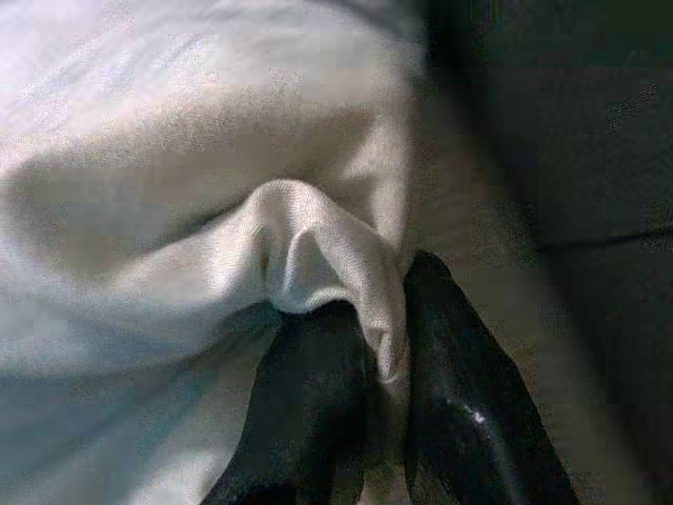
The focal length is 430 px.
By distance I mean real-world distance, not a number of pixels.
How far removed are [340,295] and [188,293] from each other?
0.023 m

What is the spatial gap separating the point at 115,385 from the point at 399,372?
5.7cm

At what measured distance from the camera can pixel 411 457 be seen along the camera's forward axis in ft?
0.216

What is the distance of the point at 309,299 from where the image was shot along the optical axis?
2.61 inches

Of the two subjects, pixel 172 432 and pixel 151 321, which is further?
pixel 172 432

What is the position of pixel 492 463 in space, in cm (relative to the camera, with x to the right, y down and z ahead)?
(2.0, 2.7, 5.4)

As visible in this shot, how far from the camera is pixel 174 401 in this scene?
3.43 inches

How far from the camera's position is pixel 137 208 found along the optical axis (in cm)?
6.7

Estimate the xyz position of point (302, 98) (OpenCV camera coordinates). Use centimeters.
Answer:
(-0.6, -2.6, 7.5)

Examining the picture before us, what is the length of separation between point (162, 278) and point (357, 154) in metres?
0.038

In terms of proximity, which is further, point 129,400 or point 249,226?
point 129,400

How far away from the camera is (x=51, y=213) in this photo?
0.064 m

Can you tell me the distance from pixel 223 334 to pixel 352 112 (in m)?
0.045

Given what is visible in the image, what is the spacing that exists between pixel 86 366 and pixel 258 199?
0.046m

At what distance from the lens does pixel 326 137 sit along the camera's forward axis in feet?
0.245

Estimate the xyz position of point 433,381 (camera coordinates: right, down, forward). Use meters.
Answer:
(0.014, 0.019, 0.061)

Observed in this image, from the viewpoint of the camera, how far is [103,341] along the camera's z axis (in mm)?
72

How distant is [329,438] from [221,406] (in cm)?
3.8

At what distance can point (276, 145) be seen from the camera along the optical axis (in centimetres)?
7.2

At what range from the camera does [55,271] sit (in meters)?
0.064

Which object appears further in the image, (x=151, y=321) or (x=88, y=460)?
(x=88, y=460)
